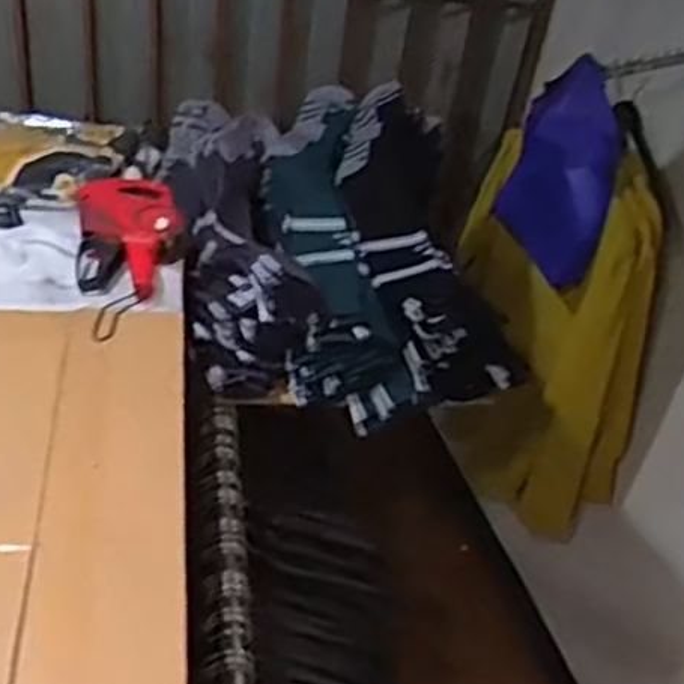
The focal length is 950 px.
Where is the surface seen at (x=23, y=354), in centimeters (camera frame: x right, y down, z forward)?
(-33.1, 1.2, 97.4)

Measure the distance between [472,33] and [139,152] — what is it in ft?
3.481

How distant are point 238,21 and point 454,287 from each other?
1.134 m

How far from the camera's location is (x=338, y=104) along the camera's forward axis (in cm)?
142.4

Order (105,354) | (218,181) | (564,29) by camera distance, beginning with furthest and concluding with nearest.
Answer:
(564,29), (218,181), (105,354)

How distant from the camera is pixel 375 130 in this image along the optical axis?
4.535 ft

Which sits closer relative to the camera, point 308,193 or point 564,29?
point 308,193

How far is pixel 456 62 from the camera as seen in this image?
218.4cm

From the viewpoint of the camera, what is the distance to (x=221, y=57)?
84.06 inches

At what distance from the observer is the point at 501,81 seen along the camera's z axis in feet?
7.100

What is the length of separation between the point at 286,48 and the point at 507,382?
47.94 inches

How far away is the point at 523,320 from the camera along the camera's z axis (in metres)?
1.683

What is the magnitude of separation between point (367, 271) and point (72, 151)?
1.477ft

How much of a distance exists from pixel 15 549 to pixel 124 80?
5.028 feet

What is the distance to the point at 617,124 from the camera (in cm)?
144.1

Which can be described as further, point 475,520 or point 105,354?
point 475,520

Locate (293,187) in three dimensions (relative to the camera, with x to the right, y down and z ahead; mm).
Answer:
(-68, -216, 1335)

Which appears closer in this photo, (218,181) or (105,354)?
(105,354)

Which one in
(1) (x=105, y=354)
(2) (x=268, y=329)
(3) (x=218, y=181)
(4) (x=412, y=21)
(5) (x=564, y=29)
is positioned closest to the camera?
(1) (x=105, y=354)

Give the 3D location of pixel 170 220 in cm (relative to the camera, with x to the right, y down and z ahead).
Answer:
(-21.0, -14.9, 116.0)

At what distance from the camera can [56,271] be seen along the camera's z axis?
111.4cm

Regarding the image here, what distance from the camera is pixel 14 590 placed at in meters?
0.732

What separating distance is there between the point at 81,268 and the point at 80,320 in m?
0.103
